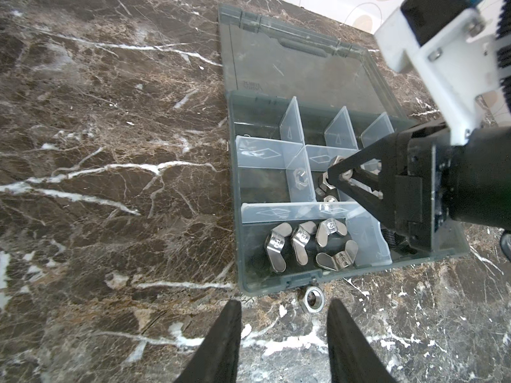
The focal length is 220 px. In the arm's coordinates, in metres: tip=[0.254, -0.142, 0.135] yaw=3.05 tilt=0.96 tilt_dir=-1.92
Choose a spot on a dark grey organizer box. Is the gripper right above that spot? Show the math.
Dark grey organizer box: pixel (278, 285)
Where the gripper would land: (233, 309)
Error right in the picture ≈ 0.028 m
Error up in the picture ≈ 0.018 m
Picture right, in the arm's axes = (cos(yaw), sin(yaw)) = (cos(3.05), sin(3.05)) = (-0.996, 0.091)
Picture up, in the arm's axes = (-sin(yaw), cos(yaw)) = (-0.091, -0.996)
Move = error right × picture right + error up × picture up = 0.028 × (-0.996, 0.091) + 0.018 × (-0.091, -0.996) = (-0.030, -0.015) m
Goal = tip + move = (0.254, -0.142) + (-0.030, -0.015) = (0.224, -0.157) m
Length of the move = √((-0.030)² + (-0.015)²) = 0.034 m
Lined up (within 0.02 m)? 0.034 ≥ 0.02, so no
